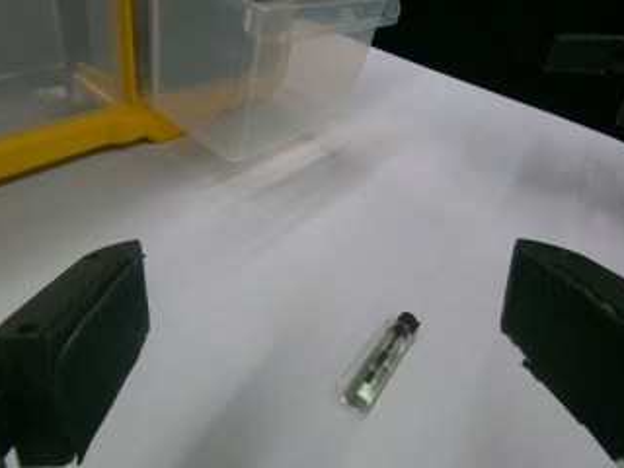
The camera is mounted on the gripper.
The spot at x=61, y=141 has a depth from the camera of 21.7 cm.
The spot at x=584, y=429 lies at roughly 18.1 cm from the camera.
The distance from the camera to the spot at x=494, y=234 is 27.4 cm.
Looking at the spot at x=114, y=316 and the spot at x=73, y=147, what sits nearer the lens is the spot at x=114, y=316.
